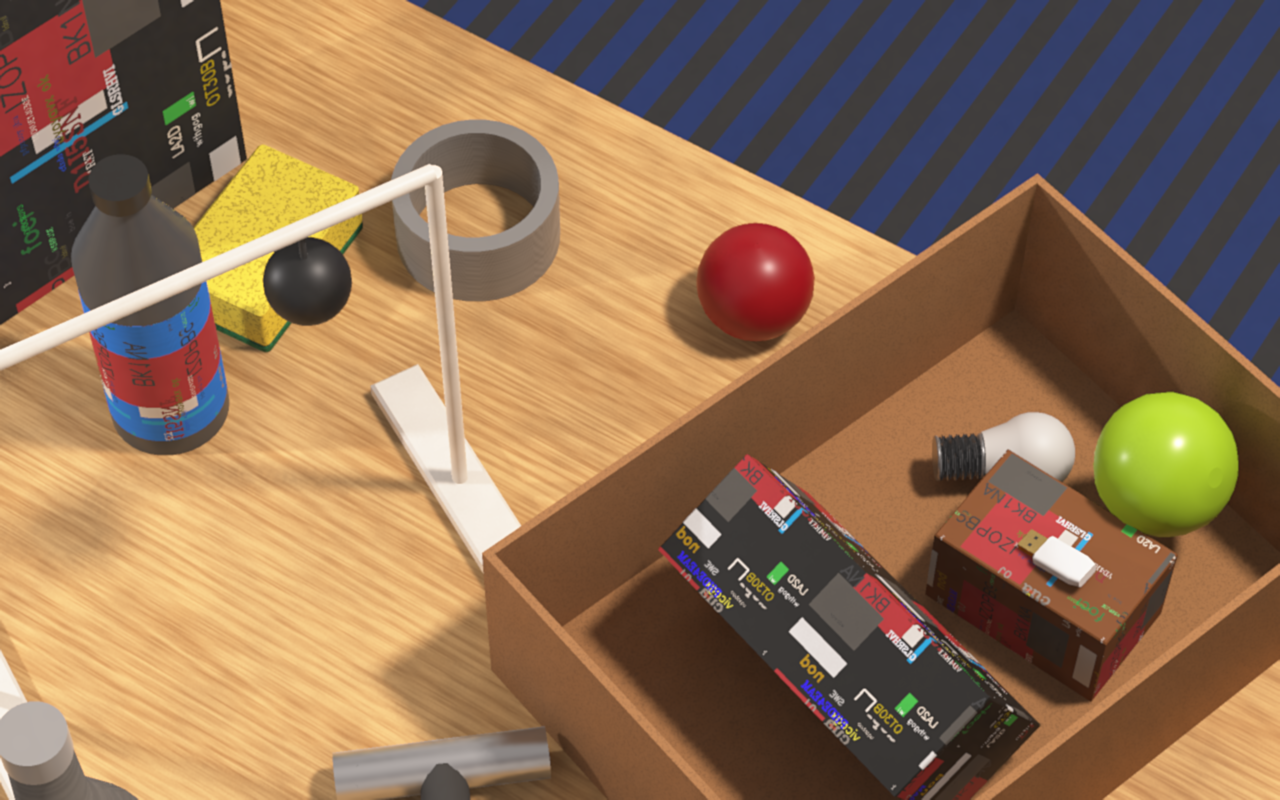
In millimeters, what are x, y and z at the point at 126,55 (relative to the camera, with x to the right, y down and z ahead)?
(-281, -188, 1658)

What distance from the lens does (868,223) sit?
8.939 ft

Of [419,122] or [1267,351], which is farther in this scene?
[1267,351]

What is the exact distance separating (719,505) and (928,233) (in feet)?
3.975

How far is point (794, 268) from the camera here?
5.534ft

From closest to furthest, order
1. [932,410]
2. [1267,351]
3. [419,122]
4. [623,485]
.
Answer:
[623,485] → [932,410] → [419,122] → [1267,351]

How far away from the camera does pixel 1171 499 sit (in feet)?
5.110

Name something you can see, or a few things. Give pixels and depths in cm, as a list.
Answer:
- ball (755, 281): 167.9 cm
- bottle (162, 339): 159.8 cm

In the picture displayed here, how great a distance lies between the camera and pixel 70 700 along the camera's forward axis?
5.250ft

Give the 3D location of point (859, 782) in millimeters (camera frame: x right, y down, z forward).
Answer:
(114, 198, 1570)

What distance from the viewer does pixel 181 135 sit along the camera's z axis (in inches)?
68.55

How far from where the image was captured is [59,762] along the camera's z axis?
1.252 m

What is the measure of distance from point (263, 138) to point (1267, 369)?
113.4 centimetres

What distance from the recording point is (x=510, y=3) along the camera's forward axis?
113.02 inches

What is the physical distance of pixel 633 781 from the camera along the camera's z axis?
1515 mm

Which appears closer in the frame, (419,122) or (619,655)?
(619,655)

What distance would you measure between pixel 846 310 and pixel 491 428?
22.6 cm

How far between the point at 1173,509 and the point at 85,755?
0.578 m
